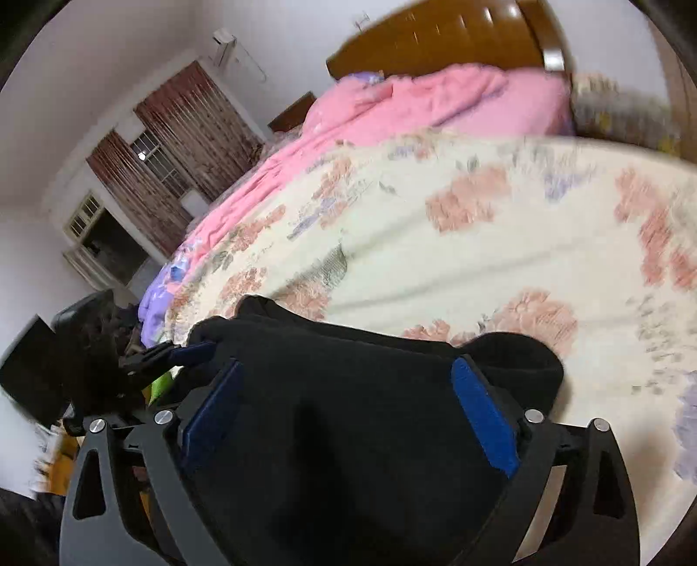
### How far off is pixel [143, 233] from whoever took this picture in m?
3.19 m.

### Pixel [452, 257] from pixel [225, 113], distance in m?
4.68 m.

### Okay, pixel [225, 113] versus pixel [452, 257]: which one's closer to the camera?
Pixel [452, 257].

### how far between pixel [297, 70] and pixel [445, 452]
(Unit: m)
3.12 m.

